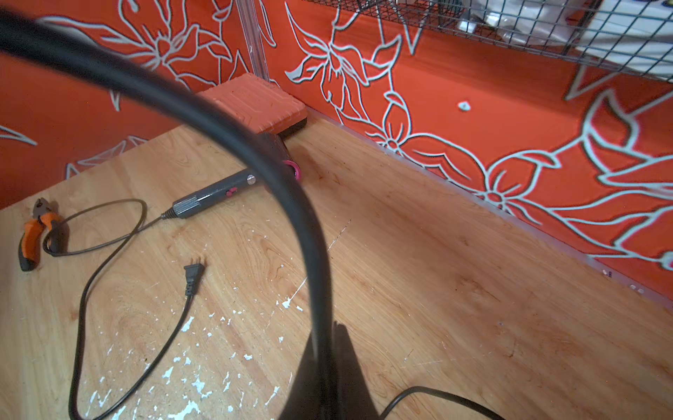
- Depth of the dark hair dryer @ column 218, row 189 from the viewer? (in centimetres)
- 44.4 cm
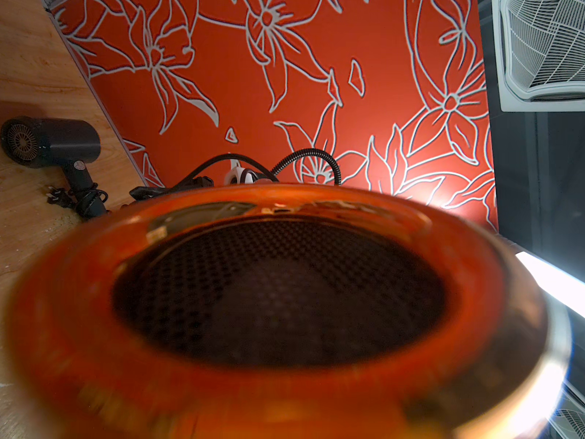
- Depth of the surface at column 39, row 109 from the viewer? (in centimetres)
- 42.0 cm
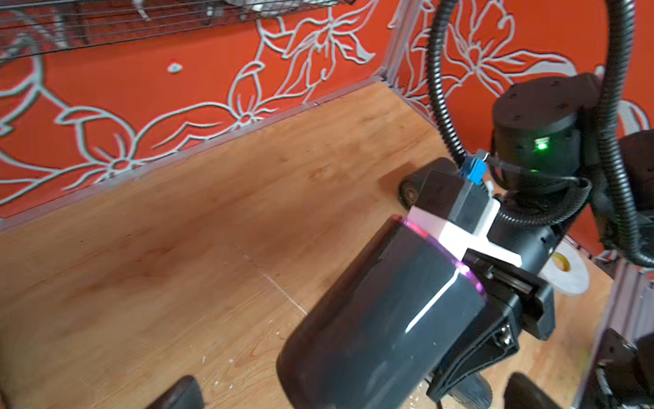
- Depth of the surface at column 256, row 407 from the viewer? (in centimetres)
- 37.4 cm
